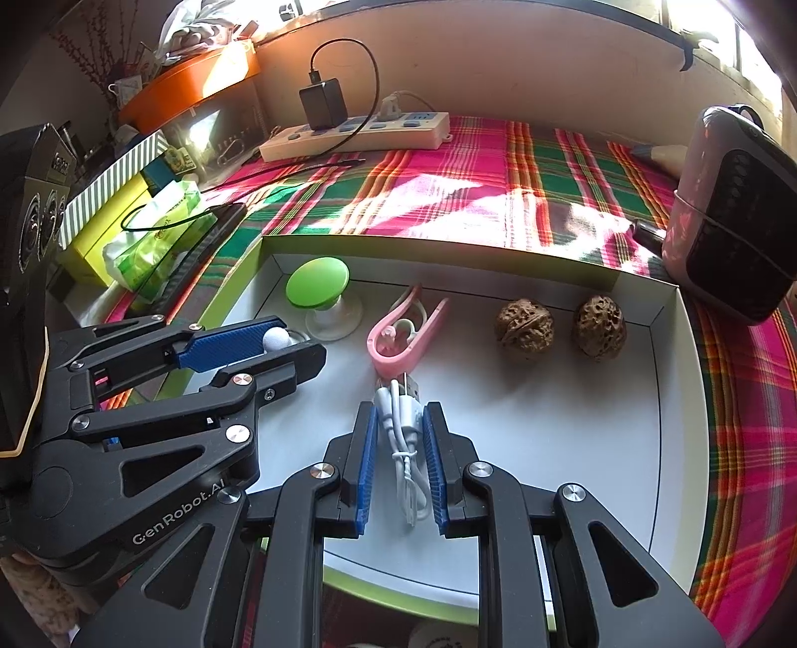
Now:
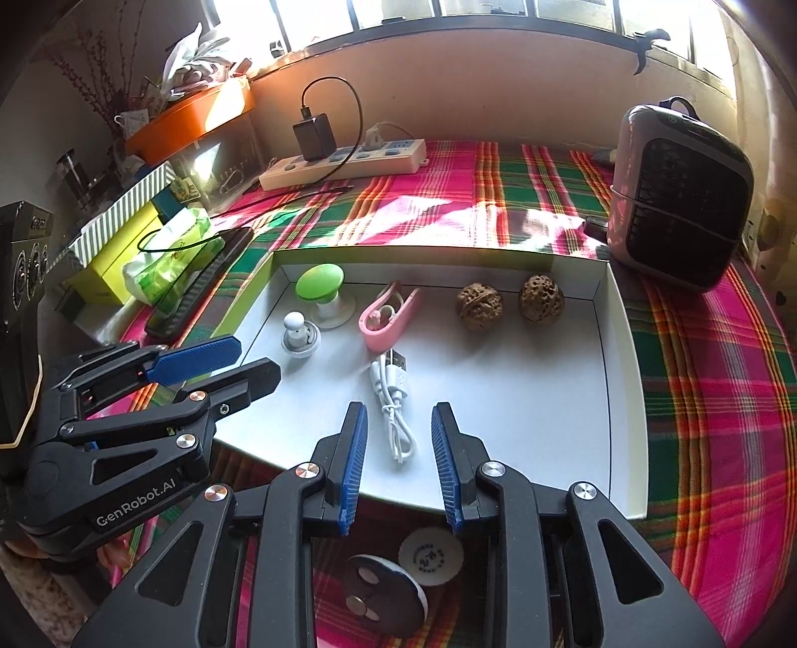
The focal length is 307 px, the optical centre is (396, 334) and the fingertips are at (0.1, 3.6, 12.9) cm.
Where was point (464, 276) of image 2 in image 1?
[503, 285]
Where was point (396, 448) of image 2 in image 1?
[411, 510]
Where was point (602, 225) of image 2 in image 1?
[654, 232]
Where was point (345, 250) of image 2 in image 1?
[353, 240]
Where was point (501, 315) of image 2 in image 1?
[551, 344]
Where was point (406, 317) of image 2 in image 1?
[429, 335]
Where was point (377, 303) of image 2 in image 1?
[392, 316]
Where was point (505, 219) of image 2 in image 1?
[546, 213]
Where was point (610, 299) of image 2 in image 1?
[677, 331]
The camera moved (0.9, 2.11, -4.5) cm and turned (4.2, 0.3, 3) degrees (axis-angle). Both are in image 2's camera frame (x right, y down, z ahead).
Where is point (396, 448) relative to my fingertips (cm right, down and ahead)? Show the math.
In image 1: (411, 510)
Lens distortion: too large to triangulate
Depth by eye ≈ 14.1 cm
Right of the camera ≈ 0.0 cm
Down from the camera ≈ 5.5 cm
From the fingertips = (right, down, depth) - fingertips = (0.0, 5.5, 14.1) - (0.1, 3.6, 12.9) = (-0.1, 1.9, 1.2) cm
Would the fingertips close on that exact spot? no
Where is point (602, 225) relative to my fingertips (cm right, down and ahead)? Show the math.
In image 1: (654, 232)
Lens distortion: too large to triangulate
Depth by eye ≈ 21.7 cm
Right of the camera ≈ 18.5 cm
Down from the camera ≈ -9.8 cm
From the fingertips = (right, down, depth) - fingertips = (18.5, -9.8, 21.7) - (0.1, 3.6, 12.9) = (18.4, -13.4, 8.8) cm
Would the fingertips close on that exact spot? no
